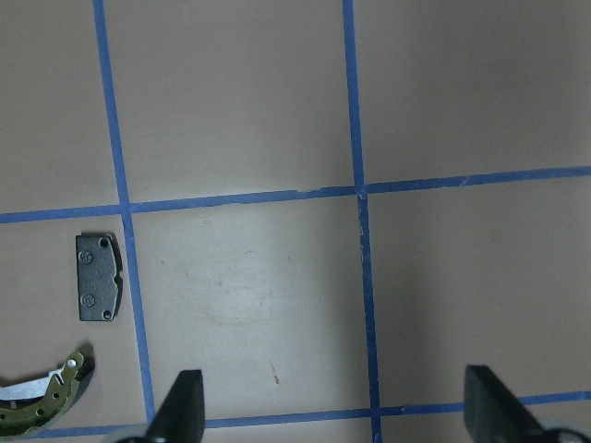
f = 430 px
does the camera sit more than 73 centimetres from point (x=289, y=120)
Return a boolean. False
From the camera, how far is point (x=462, y=390) (cm)? Answer in a sentence. From the viewpoint of this photo, point (x=462, y=390) is 45.3 centimetres away.
depth from camera for point (x=388, y=273)
Answer in cm. Answer in a sentence. The depth of point (x=388, y=273) is 44.0 centimetres.
How far does the camera sit from point (x=59, y=337) (cm)? Answer in a sentence. In this image, the depth of point (x=59, y=337) is roughly 45.2 centimetres.
Give the depth of point (x=433, y=128) relative to the camera. Answer in cm. Answer in a sentence. Looking through the camera, point (x=433, y=128) is about 42.2 centimetres away.
